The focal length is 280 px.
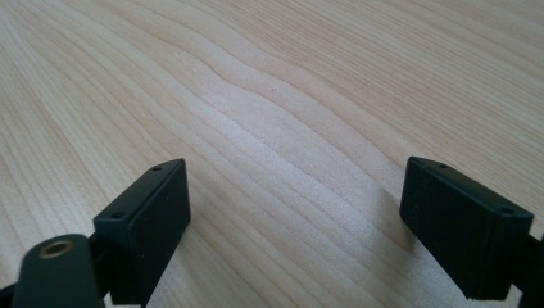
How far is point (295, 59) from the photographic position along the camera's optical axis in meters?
0.141

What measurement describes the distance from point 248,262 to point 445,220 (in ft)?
0.199

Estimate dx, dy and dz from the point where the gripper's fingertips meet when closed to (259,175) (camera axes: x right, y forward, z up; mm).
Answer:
(-13, -3, -2)

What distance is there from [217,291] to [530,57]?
18.5 cm

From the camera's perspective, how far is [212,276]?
0.092 meters

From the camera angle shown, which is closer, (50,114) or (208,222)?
(208,222)

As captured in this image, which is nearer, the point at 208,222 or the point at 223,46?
the point at 208,222

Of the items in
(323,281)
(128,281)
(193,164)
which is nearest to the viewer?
(128,281)

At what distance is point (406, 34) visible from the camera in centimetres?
15.1

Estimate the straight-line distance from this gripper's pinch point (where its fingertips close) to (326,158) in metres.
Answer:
0.014

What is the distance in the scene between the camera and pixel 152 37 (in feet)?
0.488

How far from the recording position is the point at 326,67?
0.455ft

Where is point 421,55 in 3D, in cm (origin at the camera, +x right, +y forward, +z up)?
(7.7, 14.3, 5.1)

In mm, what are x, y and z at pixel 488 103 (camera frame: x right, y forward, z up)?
(100, 128, 23)

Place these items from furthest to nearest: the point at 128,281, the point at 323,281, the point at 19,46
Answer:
the point at 19,46, the point at 323,281, the point at 128,281

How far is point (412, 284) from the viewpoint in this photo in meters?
0.091

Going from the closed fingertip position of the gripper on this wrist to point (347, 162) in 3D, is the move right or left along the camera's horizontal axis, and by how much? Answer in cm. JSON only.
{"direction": "right", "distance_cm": 2.2}

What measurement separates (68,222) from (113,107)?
0.173 ft

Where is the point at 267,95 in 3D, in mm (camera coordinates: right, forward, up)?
(-2, 130, 27)

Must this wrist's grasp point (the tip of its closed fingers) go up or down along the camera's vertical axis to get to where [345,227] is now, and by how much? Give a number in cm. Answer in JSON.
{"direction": "down", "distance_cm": 2.0}

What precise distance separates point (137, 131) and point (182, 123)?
0.063 feet

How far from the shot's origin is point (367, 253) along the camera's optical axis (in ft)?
0.313

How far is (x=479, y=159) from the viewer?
113 millimetres

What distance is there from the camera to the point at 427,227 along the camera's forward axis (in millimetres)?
77

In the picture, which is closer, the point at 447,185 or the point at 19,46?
the point at 447,185

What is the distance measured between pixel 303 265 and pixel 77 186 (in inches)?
3.54

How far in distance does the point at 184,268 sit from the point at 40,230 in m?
0.055
